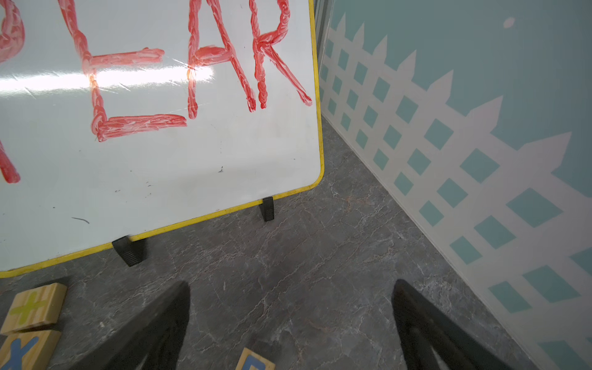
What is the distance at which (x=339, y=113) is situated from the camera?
491 millimetres

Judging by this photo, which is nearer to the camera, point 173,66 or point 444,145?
point 173,66

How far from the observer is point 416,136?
324 mm

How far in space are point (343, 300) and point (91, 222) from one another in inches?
10.48

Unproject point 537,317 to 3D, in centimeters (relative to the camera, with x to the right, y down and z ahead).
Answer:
(28.4, 14.8, 23.9)

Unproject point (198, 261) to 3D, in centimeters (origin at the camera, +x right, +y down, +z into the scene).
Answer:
(-10.6, 8.6, 23.5)

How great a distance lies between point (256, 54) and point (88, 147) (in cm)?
18.5

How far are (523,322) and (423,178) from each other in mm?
195

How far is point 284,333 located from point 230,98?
234 millimetres

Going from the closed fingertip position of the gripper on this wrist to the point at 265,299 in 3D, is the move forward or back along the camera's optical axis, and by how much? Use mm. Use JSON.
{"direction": "forward", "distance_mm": 122}

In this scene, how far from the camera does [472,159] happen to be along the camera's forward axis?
0.853 feet

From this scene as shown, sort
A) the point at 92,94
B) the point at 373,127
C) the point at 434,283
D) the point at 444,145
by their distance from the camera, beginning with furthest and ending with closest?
the point at 373,127 → the point at 444,145 → the point at 434,283 → the point at 92,94

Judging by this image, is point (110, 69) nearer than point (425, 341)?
No

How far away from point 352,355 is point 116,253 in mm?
267

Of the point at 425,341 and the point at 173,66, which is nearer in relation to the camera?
the point at 425,341

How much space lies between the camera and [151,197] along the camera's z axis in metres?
0.22

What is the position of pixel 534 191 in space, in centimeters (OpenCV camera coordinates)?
(25.4, 1.2, 21.6)

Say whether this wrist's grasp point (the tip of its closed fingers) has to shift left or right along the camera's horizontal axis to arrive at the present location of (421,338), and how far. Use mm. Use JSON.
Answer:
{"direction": "right", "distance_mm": 47}

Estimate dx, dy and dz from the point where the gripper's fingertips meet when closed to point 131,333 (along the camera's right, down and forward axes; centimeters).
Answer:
(-4.9, -0.7, -3.3)

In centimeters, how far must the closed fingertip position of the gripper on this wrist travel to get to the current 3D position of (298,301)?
14.3

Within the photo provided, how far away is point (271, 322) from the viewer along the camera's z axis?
0.21 metres

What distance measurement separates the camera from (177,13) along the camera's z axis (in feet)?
0.65

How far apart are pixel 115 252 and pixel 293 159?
22.8cm

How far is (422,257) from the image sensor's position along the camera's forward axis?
26.8 centimetres

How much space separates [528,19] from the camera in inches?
7.58

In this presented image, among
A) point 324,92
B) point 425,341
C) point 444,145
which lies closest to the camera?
point 425,341

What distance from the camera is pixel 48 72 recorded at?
0.17m
